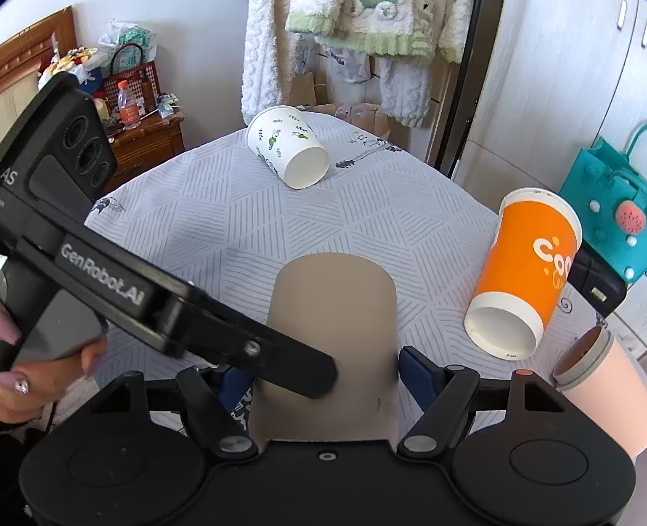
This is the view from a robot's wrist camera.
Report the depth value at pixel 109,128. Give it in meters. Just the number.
0.80

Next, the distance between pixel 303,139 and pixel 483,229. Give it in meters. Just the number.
0.20

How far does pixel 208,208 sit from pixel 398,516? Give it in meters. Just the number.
0.31

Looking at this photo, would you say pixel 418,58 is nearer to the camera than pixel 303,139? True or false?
false

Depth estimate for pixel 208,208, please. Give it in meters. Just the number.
0.30

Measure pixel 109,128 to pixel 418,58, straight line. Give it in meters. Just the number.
0.96

